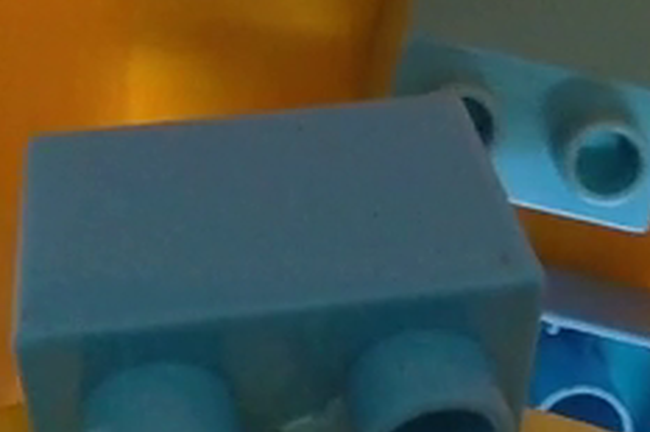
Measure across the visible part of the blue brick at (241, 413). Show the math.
Real size ≈ 3.0 cm
Endpoints: (29, 413), (520, 413)
Size in the image = 520 - 29 = 491 px
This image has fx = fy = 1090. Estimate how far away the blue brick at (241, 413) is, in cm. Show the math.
Distance = focal length × real size / size in the image = 1090 × 3.0 / 491 = 6.7 cm
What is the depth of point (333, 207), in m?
0.071
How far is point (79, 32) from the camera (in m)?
0.127
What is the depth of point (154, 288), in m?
0.067
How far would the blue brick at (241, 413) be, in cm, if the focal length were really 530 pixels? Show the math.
Distance = focal length × real size / size in the image = 530 × 3.0 / 491 = 3.2 cm
